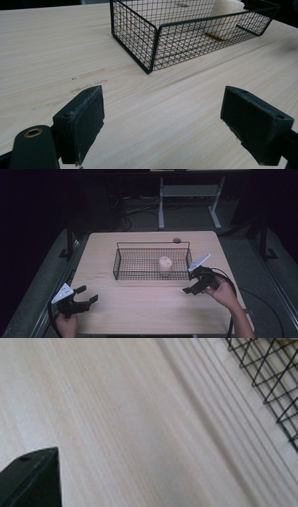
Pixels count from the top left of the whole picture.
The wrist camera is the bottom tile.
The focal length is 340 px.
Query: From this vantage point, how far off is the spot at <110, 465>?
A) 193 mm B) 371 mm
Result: A) 193 mm
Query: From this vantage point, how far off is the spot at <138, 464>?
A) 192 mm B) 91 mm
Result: A) 192 mm
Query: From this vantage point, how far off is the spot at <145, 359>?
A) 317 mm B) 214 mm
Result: B) 214 mm
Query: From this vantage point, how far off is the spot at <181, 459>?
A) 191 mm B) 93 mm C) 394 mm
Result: A) 191 mm
